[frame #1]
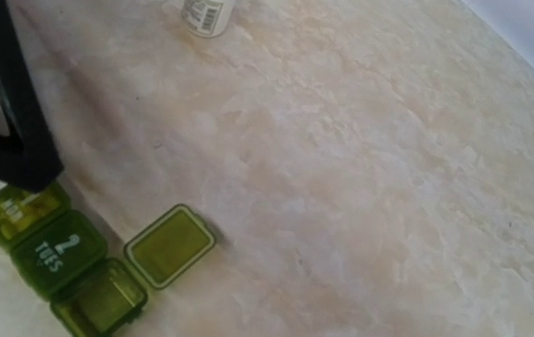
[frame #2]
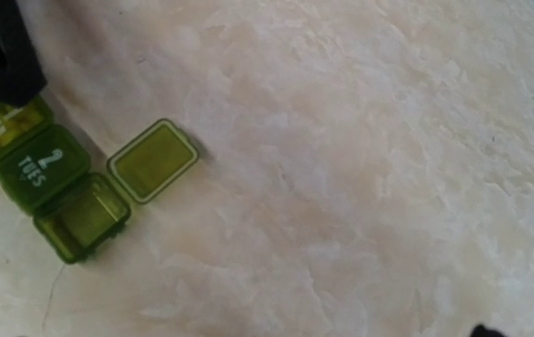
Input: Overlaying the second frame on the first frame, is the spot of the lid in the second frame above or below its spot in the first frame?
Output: Above
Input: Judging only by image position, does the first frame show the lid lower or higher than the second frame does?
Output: Lower
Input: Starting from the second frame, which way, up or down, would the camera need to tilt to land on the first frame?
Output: Up
